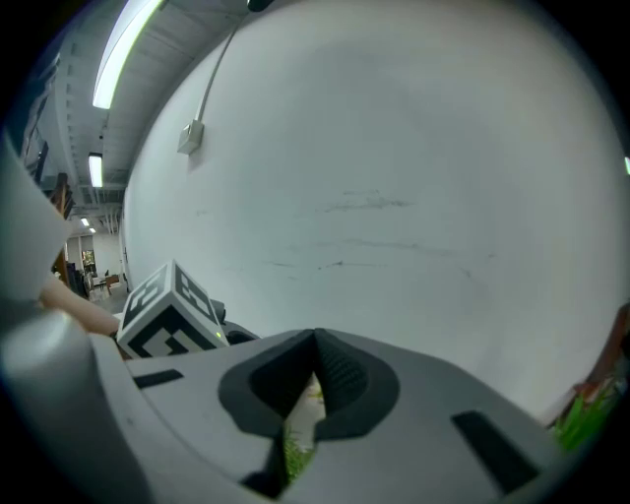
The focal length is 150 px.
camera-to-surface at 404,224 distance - 186 mm.
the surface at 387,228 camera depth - 195 mm.
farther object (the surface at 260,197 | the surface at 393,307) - The surface at 260,197.
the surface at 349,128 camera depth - 190 mm.
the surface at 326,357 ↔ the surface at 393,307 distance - 163 mm.
